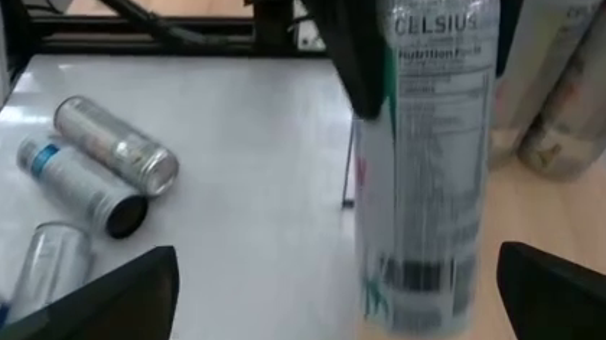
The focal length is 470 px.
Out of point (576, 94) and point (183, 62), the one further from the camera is point (183, 62).
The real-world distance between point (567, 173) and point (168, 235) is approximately 0.381 metres.
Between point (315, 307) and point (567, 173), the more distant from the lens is point (315, 307).
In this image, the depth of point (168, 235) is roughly 0.500 metres.
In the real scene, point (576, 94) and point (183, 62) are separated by 0.520 metres, point to point.
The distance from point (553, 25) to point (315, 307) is 0.314 metres.
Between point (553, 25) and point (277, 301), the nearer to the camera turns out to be point (553, 25).
